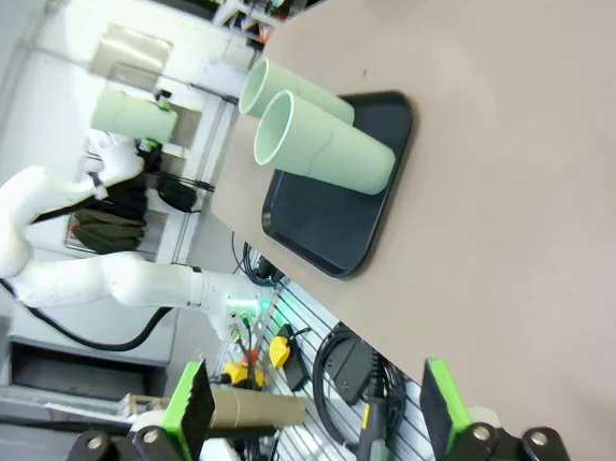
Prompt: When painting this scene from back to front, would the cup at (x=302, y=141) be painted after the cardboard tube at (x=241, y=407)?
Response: yes

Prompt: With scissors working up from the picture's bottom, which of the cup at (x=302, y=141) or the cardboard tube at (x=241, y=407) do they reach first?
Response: the cardboard tube

